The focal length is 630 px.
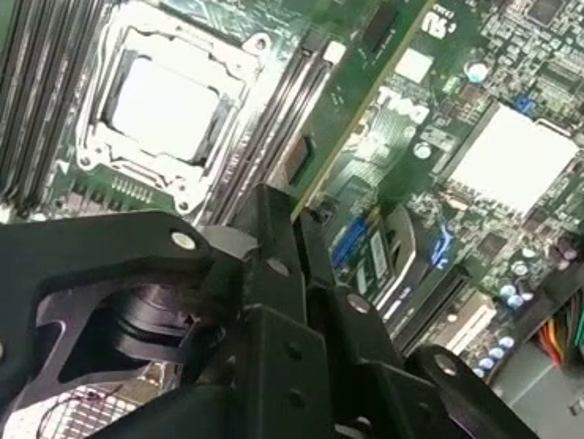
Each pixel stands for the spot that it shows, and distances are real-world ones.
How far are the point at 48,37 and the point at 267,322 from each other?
9.63 inches

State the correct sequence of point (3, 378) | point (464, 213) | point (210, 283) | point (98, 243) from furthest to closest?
1. point (464, 213)
2. point (210, 283)
3. point (98, 243)
4. point (3, 378)

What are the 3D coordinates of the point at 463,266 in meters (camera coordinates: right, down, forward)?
(0.092, 0.026, 0.347)

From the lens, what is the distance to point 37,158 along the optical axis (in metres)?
0.32

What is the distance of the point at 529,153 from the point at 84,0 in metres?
0.22

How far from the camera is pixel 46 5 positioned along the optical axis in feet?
0.92

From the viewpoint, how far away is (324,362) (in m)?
0.10

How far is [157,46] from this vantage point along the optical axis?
286mm

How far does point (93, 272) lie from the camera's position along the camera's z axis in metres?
0.09

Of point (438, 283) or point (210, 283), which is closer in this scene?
point (210, 283)

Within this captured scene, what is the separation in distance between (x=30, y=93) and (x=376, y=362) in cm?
25.6

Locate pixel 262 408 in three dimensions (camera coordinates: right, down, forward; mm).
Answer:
(-4, 24, 77)

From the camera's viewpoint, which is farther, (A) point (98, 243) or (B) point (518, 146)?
(B) point (518, 146)

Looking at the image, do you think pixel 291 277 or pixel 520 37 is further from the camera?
pixel 520 37

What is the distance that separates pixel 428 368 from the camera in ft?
0.39

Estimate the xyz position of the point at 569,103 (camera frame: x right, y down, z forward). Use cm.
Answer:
(12.7, -5.3, 30.2)

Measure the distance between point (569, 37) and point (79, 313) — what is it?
264 millimetres

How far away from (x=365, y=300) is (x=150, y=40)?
198 mm

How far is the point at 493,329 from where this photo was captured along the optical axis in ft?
1.18

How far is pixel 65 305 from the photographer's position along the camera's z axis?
89 millimetres

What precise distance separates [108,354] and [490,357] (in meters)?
0.31

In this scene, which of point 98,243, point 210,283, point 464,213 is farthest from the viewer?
point 464,213

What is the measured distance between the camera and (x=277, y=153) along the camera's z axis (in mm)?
313
